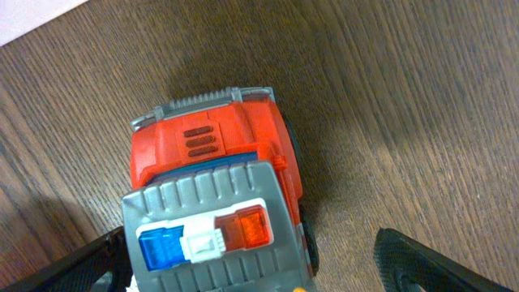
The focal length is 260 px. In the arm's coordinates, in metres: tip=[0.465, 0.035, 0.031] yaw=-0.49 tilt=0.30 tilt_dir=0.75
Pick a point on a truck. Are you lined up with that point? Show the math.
Truck: at (219, 234)
Going straight down, the gripper lands at: (249, 200)
Error right in the picture ≈ -0.012 m
Error up in the picture ≈ 0.020 m (measured parallel to the ground, though from here the point appears below the landing spot)
Picture right, in the arm's axes = (cos(yaw), sin(yaw)) = (cos(-0.49), sin(-0.49)) = (0.882, -0.471)
Picture up, in the arm's axes = (-sin(yaw), cos(yaw)) = (0.471, 0.882)
Move = error right * picture right + error up * picture up = -0.012 * (0.882, -0.471) + 0.020 * (0.471, 0.882) = (-0.001, 0.023) m
Target = tip + move = (0.465, 0.035) + (-0.001, 0.023) = (0.464, 0.058) m
Distance to move = sqrt((-0.001)^2 + 0.023^2) = 0.023 m
Lined up (within 0.02 m)? 0.023 >= 0.02, so no
